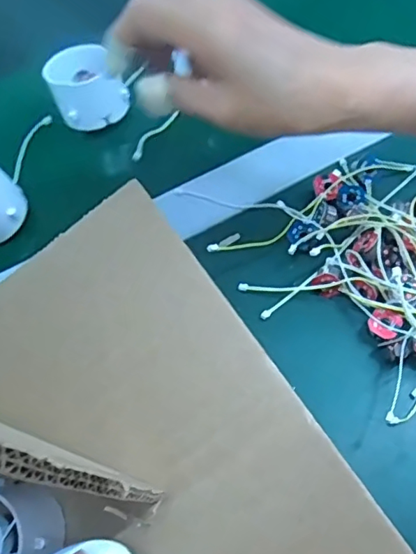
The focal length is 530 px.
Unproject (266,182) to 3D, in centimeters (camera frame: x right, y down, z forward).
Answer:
(4.3, -6.5, 38.9)

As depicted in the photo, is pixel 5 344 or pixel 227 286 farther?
pixel 227 286

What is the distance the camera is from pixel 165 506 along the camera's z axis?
0.25 m

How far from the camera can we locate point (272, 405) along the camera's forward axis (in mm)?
249

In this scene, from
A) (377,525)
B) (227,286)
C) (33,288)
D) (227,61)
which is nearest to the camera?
(377,525)

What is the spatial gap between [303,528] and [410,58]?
0.775 ft

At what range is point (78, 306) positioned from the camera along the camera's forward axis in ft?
0.99

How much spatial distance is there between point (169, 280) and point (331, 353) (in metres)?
0.12

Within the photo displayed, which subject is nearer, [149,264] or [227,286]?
[149,264]

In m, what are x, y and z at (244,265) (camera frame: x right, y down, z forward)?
(0.025, -0.007, 0.355)

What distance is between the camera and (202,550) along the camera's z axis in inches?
9.10

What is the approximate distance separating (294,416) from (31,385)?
0.14 m

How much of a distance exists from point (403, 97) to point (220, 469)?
0.672 ft

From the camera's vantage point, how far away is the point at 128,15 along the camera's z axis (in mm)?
300

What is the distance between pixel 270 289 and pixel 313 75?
0.12 metres

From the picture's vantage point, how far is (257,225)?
370 millimetres

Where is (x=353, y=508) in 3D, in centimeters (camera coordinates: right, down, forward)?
(6.5, 10.4, 22.1)

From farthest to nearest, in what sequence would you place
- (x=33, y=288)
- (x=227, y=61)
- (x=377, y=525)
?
(x=33, y=288), (x=227, y=61), (x=377, y=525)

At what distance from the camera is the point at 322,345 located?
33.1cm

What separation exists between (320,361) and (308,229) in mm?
89

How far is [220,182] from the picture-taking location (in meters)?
0.39

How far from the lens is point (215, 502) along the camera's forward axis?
23.9 centimetres

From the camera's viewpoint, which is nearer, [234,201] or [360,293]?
[360,293]
